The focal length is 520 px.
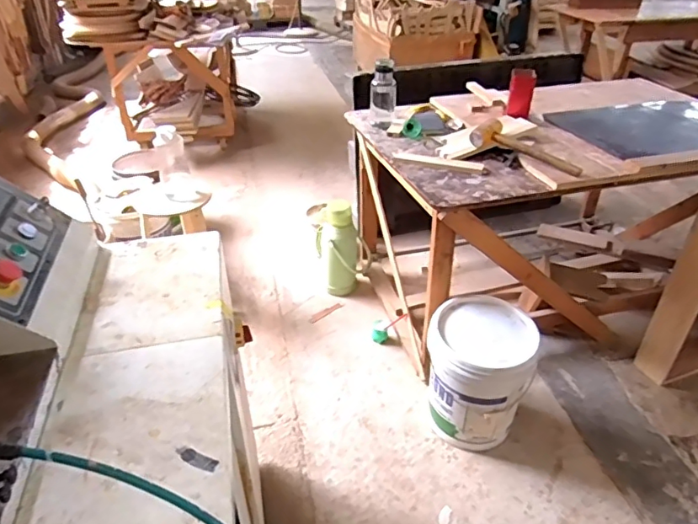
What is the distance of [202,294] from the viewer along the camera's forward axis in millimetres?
933

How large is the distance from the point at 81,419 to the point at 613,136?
1707 mm

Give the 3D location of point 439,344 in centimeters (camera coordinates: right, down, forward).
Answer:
(25.3, 23.3, 145.6)

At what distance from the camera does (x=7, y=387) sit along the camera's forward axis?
0.72 metres

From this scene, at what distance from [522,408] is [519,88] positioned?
42.06 inches

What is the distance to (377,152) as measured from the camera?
5.462 ft

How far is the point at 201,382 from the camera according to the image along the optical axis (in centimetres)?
75.6

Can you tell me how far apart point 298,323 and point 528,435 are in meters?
0.90

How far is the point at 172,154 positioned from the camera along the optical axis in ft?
6.11

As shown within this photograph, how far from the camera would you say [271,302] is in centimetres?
211.0

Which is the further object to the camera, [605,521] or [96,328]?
[605,521]

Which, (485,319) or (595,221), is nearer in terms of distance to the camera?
(485,319)

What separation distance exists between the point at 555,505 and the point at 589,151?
103.6 centimetres

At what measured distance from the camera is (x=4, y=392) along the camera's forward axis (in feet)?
2.36

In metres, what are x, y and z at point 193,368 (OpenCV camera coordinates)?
(-0.235, 0.161, 0.781)

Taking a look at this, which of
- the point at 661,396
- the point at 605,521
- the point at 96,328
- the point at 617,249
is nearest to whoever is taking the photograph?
the point at 96,328

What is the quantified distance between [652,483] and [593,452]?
0.544 ft

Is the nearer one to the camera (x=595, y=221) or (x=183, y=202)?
(x=183, y=202)

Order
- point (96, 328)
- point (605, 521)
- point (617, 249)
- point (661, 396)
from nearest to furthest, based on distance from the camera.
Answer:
1. point (96, 328)
2. point (605, 521)
3. point (661, 396)
4. point (617, 249)

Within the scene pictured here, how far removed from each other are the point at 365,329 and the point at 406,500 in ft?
2.18

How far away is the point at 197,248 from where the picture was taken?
1.05m

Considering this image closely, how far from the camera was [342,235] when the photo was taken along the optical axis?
6.678 feet

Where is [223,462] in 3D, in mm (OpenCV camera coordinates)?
(-158, 253, 653)
